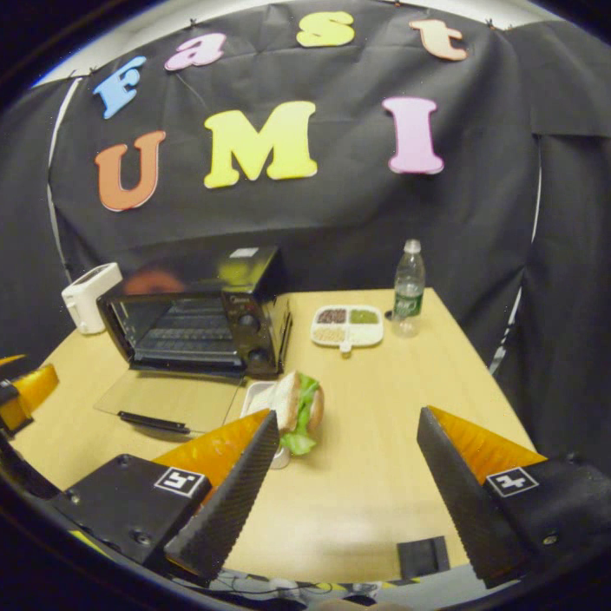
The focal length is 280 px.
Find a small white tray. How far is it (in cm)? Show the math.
Pixel: (361, 334)
Edge pixels: (312, 325), (383, 325)
Size in the image = 383 - 312 = 71 px
Real size: about 15.8 cm
Depth = focal length * real size / size in the image = 280 * 15.8 / 71 = 62.3 cm
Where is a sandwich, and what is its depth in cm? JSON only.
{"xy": [292, 397], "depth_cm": 31.1}
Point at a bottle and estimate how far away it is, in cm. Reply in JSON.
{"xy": [411, 266], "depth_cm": 51.6}
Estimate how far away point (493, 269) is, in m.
0.801
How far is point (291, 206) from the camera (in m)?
0.748
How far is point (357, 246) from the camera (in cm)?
79.7
